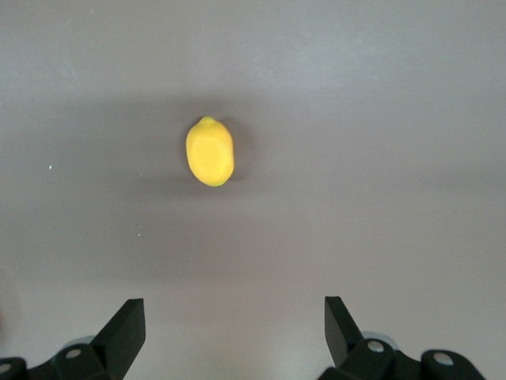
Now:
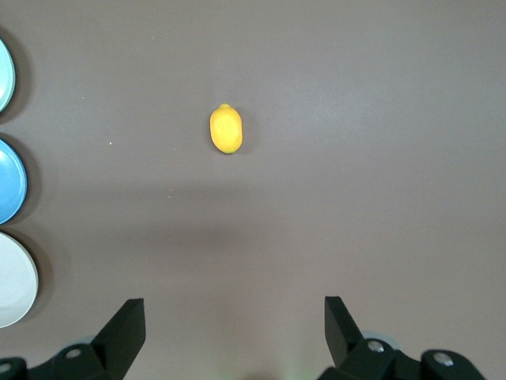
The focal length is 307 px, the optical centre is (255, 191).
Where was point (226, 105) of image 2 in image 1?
[209, 120]
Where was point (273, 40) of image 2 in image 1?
[276, 17]
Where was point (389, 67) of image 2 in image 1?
[447, 58]
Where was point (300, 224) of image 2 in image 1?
[310, 265]
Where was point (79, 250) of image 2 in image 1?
[32, 298]
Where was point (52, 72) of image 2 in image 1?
out of view
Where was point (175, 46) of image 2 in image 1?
[127, 26]
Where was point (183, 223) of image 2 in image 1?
[161, 266]
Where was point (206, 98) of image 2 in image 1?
[180, 106]
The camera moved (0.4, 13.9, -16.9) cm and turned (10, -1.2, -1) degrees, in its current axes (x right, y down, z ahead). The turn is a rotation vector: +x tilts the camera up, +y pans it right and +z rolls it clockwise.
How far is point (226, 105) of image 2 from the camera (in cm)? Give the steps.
Same point in image 1: (209, 120)
Lens distortion: small
With the camera's turn undone = (209, 120) rotated by (-10, 1.2, 1) degrees = (217, 174)
Shift in y = 174 - 105 = 69 px
Pixels from centre = 174 - 191 = -17 px
Depth = (focal length * move down - pixels from centre * move ahead) / shift = (307 * 13.9 - (-17) * (-16.9)) / 69 = (4267.3 - 287.3) / 69 = 3980 / 69 = 57.7 cm
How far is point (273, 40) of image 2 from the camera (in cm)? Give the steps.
Same point in image 1: (276, 17)
Lens distortion: small
With the camera's turn undone = (276, 17) rotated by (-10, 1.2, 1) degrees = (283, 82)
Shift in y = 82 - 40 = 42 px
Pixels from centre = 82 - 191 = -109 px
Depth = (focal length * move down - pixels from centre * move ahead) / shift = (307 * 13.9 - (-109) * (-16.9)) / 42 = (4267.3 - 1842.1) / 42 = 2425.2 / 42 = 57.7 cm
